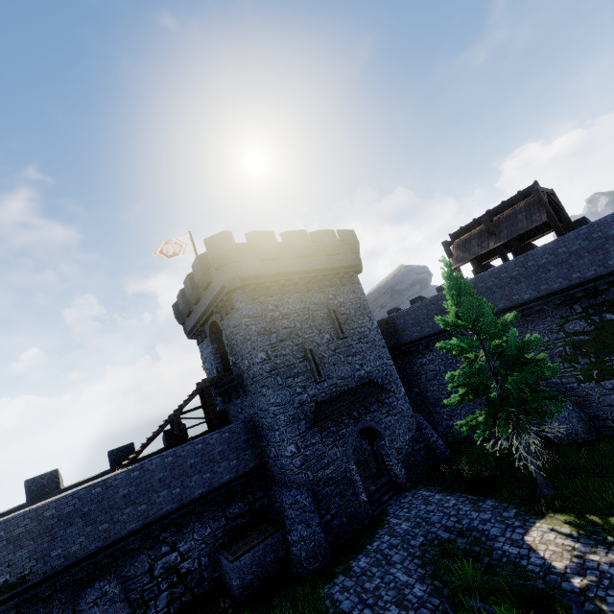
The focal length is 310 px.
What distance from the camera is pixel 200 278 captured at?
61.6 feet

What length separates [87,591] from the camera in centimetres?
1234

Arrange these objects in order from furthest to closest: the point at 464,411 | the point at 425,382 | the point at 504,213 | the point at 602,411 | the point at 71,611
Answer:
the point at 425,382, the point at 464,411, the point at 504,213, the point at 602,411, the point at 71,611

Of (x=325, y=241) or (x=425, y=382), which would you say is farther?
(x=425, y=382)

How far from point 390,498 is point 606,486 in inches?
378

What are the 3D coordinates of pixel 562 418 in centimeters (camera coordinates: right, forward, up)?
(1420, 1705, -621)

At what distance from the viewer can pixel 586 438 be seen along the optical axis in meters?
16.4

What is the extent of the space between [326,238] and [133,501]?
17.9 meters

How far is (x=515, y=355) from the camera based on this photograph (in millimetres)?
12914

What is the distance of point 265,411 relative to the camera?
54.6 feet

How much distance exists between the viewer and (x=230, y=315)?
1833cm

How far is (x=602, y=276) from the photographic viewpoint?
600 inches

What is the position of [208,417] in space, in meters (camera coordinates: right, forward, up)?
(-6.12, 19.09, -6.89)

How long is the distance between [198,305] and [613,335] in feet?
78.6

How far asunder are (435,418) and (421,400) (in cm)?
165

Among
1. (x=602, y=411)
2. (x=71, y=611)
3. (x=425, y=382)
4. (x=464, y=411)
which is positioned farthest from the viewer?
(x=425, y=382)

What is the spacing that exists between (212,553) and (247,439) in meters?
5.33

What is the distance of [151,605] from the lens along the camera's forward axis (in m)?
13.5

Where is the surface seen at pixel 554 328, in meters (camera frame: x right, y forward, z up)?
(14.11, 17.53, -1.23)

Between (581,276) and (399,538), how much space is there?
51.4ft

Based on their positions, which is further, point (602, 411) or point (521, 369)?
point (602, 411)

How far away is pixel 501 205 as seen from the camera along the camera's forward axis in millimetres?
20109

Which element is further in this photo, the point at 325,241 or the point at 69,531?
the point at 325,241
